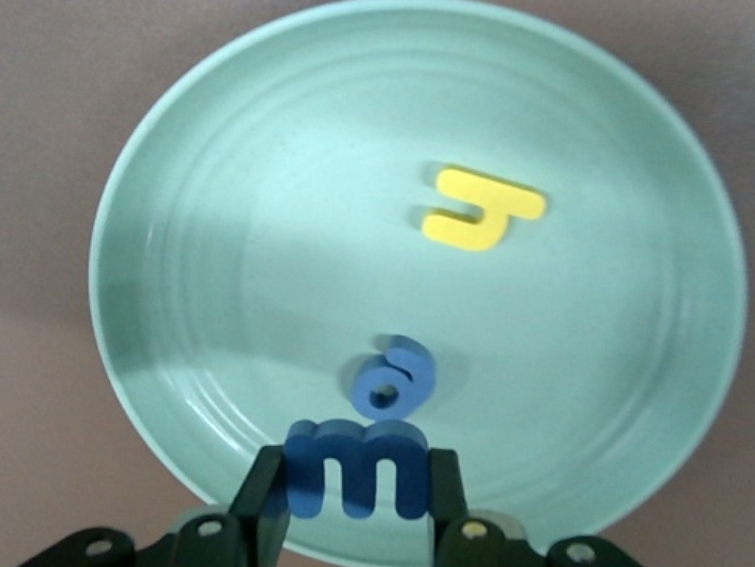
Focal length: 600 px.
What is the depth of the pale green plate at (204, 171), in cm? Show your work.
True span: about 19.0 cm
Edge pixels: (97, 217), (744, 310)
Span in pixels = sqrt((744 - 97)^2 + (310 - 217)^2) = 654 px
Depth = focal length * true span / span in pixels = 600 * 19.0 / 654 = 17.4 cm
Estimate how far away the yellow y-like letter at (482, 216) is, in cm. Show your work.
True span: about 2.4 cm
Edge pixels: (472, 251), (495, 177)
Span in pixels = sqrt((495 - 472)^2 + (251 - 177)^2) = 77 px
Depth = focal length * true span / span in pixels = 600 * 2.4 / 77 = 18.7 cm
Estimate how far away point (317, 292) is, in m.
0.207
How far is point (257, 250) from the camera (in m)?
0.202
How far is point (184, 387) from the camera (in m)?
0.216
